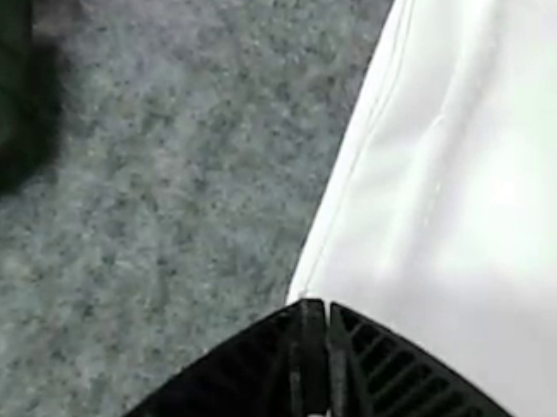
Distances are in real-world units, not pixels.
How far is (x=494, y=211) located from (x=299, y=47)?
0.05 metres

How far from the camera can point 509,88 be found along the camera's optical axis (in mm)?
142

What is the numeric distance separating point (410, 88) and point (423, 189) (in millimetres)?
19

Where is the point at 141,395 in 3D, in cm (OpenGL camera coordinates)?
(-2.5, -3.4, -14.6)

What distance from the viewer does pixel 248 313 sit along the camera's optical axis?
146 mm

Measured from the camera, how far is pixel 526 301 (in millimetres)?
139

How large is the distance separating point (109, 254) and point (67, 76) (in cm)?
3.4

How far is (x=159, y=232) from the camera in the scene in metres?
0.15

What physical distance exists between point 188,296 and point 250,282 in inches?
0.46

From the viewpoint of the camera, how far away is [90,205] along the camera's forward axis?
14.9 centimetres

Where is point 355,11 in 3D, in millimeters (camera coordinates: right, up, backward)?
(15, 38, -149)

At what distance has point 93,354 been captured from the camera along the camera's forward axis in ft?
0.48

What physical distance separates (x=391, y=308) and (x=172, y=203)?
0.147ft

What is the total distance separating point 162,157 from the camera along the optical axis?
0.15 m

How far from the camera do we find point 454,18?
0.467 ft

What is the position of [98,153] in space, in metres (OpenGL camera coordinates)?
(-0.033, 0.010, -0.149)

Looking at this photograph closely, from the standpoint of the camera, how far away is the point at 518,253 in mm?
140

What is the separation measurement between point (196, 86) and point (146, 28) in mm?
15
